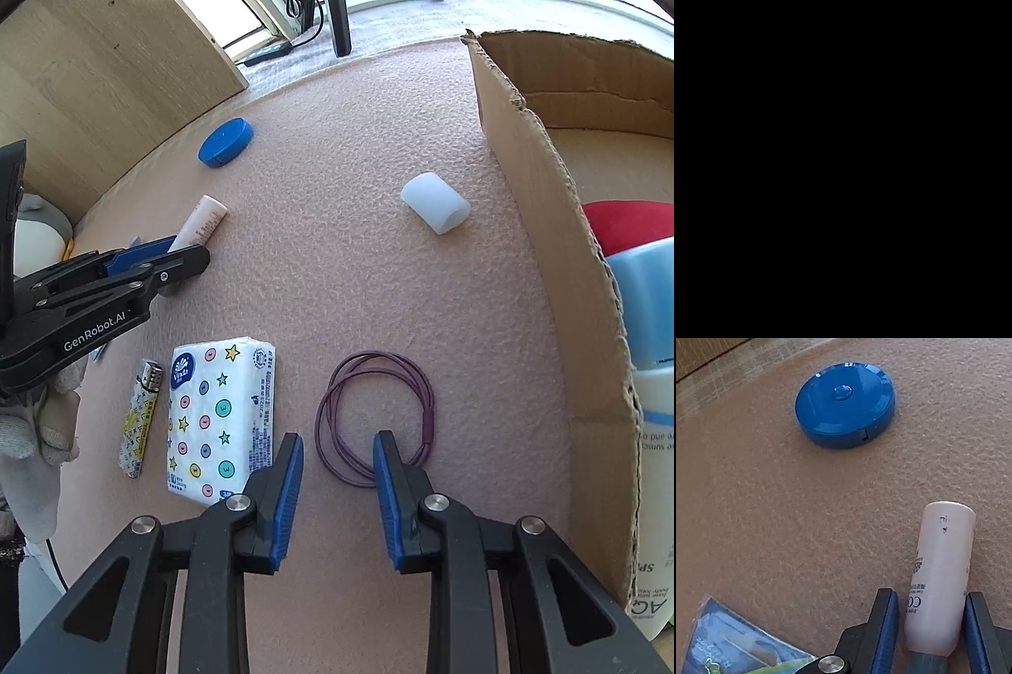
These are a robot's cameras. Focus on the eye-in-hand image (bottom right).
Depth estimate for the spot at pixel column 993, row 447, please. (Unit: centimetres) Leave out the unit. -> 14.7
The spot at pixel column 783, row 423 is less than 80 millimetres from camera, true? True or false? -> False
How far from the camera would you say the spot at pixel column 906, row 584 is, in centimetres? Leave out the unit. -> 13.0
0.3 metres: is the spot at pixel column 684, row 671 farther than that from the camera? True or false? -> False
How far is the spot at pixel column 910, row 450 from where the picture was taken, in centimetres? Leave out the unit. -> 15.6
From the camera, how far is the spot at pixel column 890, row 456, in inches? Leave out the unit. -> 6.2
